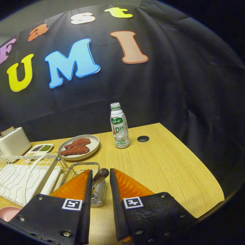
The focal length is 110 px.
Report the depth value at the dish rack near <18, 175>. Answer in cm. approx. 24.4 centimetres
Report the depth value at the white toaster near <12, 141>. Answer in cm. approx. 36.4 centimetres
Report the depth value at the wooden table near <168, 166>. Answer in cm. approx. 28.6 centimetres
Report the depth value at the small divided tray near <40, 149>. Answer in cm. approx. 47.0 centimetres
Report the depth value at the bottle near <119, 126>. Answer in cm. approx. 40.5 centimetres
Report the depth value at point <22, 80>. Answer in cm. approx. 47.5 centimetres
